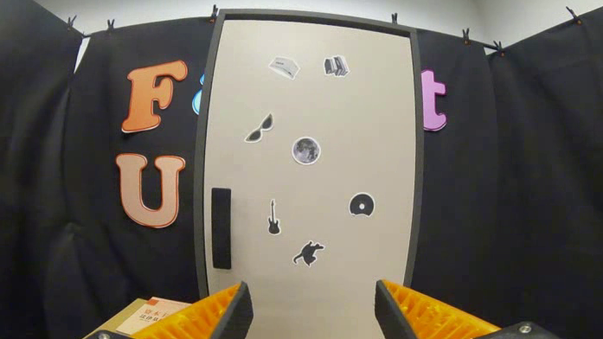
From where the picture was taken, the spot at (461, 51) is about 1146 millimeters away.
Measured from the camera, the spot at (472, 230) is 1107 millimeters away.
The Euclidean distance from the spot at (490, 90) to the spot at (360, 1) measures 838 millimeters.
